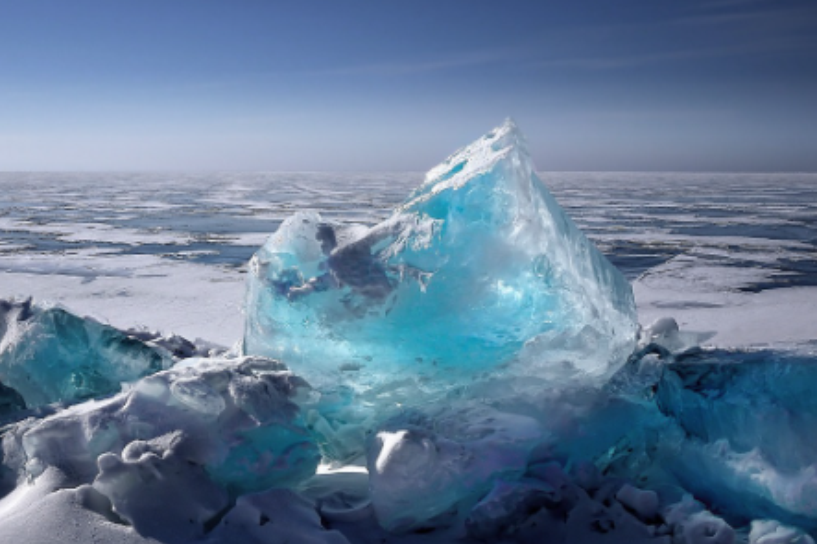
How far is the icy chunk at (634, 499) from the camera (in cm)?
210.5
